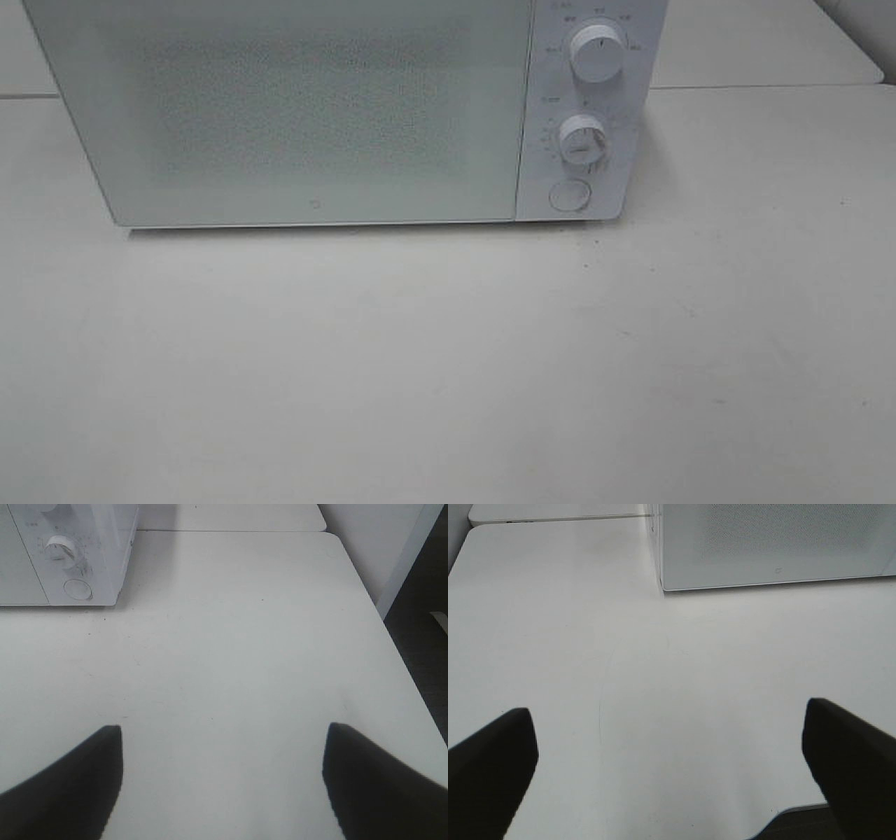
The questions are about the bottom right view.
Operator here: in the gripper camera, should I jog up or down to aim at the microwave at pixel (778, 543)?

Up.

How much reach is still needed along the approach axis to get level with the microwave at pixel (778, 543)? A rough figure will do.

0.42 m.

Quick one: lateral offset from the jaws to the microwave at pixel (778, 543)? A rough figure will do.

0.16 m to the right.

